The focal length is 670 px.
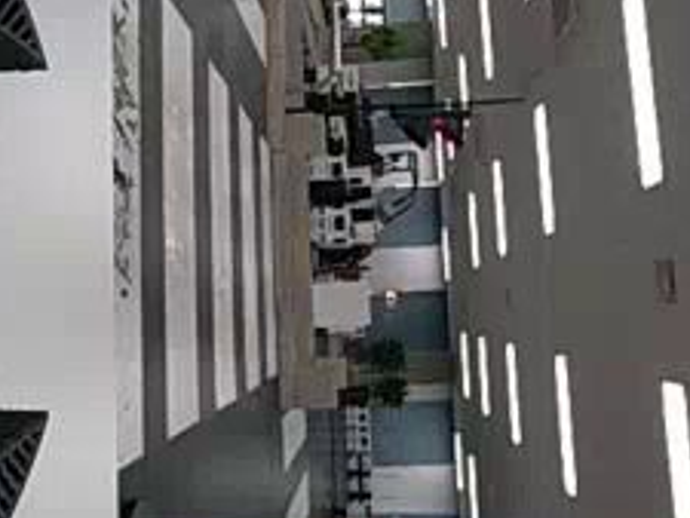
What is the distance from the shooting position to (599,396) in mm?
5375

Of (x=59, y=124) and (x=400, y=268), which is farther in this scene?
(x=400, y=268)

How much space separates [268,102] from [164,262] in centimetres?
376.6

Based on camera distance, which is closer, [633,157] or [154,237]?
[154,237]

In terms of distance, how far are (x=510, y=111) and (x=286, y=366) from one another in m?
3.910

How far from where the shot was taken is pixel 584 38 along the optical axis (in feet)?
17.365

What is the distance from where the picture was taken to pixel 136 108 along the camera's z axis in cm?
281.5

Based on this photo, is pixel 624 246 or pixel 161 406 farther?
pixel 624 246

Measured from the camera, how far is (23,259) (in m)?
0.481

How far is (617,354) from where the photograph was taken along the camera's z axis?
195.68 inches

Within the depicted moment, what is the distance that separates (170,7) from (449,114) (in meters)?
3.789

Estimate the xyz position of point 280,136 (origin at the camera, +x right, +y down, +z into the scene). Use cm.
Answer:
(-66.0, -123.4, 662.3)

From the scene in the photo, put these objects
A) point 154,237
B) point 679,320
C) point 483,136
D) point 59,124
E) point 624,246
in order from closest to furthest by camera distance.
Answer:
point 59,124
point 154,237
point 679,320
point 624,246
point 483,136

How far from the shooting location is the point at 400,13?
35.668ft

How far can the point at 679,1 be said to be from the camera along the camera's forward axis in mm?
3725

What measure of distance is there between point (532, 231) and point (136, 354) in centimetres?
558.4

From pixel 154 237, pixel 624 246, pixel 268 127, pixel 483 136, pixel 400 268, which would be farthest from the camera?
pixel 400 268

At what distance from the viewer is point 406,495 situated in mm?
11685

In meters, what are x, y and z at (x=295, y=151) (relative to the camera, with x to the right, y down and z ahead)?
(-0.536, -1.143, 7.027)

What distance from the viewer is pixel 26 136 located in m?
0.494

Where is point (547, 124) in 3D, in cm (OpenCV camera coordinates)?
(189.5, -128.6, 646.3)

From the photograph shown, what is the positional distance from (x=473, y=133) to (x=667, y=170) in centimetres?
577.6

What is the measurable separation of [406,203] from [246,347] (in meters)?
6.658
